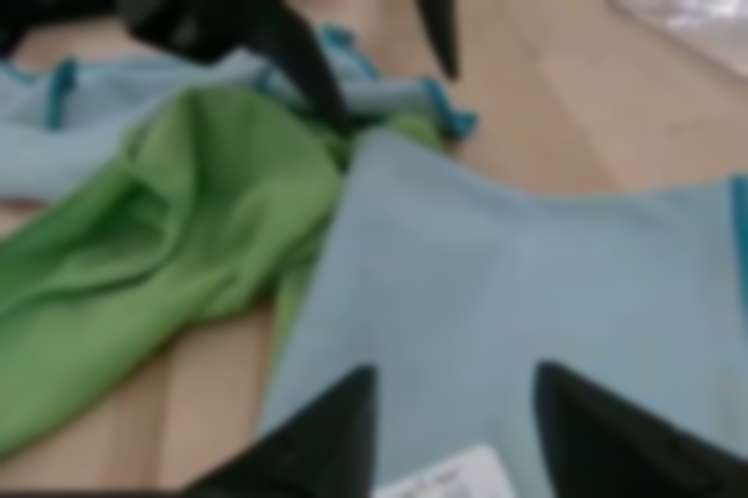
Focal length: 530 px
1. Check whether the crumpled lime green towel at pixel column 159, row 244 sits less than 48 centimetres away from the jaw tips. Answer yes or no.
yes
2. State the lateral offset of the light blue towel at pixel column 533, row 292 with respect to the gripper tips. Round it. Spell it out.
right five centimetres
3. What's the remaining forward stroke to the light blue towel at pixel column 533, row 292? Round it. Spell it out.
thirteen centimetres
